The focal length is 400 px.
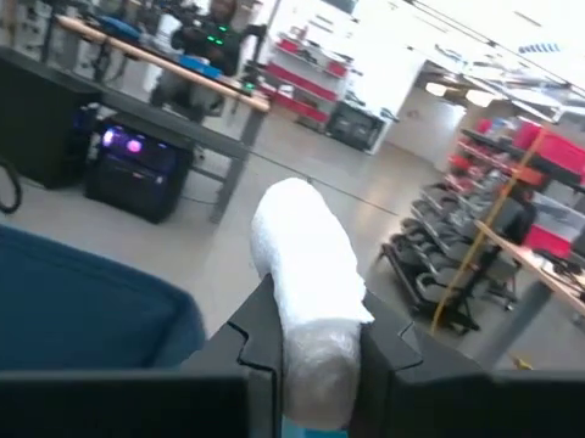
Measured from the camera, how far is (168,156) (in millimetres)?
2175

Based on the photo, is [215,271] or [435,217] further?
[435,217]

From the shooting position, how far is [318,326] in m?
0.075

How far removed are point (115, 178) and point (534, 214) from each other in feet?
7.364

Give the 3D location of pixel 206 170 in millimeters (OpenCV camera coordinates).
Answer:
(-619, -345, 2817)

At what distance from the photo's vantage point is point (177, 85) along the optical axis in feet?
9.252

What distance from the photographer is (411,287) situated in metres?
2.686

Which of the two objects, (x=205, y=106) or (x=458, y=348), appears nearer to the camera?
(x=458, y=348)

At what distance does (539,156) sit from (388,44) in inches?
121.30

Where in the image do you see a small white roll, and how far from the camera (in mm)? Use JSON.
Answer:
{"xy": [307, 280], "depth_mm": 88}

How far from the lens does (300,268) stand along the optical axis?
9.3 cm

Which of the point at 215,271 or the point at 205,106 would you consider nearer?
the point at 215,271

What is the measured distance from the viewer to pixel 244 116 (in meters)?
2.710

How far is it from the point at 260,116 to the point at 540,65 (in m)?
3.733

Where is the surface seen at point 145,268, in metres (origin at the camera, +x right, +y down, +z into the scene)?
(-0.702, 0.235, 1.853)

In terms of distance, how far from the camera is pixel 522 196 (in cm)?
213.7

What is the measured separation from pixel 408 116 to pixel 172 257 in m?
3.884

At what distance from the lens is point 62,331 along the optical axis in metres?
0.197
